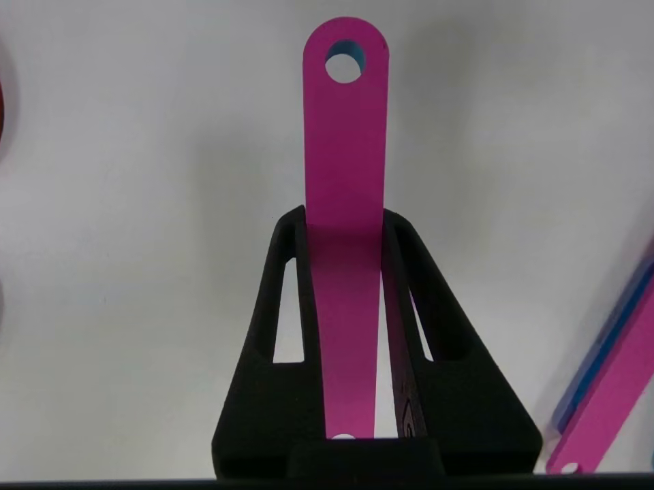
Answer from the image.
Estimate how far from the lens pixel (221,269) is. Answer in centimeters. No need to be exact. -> From the lens, pixel (221,269) is about 17cm away.
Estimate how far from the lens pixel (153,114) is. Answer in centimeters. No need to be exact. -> From the lens, pixel (153,114) is about 15cm away.
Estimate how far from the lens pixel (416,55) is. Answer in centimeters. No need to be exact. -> From the lens, pixel (416,55) is about 15cm away.
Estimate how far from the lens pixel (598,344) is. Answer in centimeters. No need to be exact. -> From the lens, pixel (598,344) is about 19cm away.
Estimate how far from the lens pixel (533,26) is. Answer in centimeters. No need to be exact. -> From the lens, pixel (533,26) is about 15cm away.
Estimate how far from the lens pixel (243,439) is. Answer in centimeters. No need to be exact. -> From the lens, pixel (243,439) is about 7cm away.
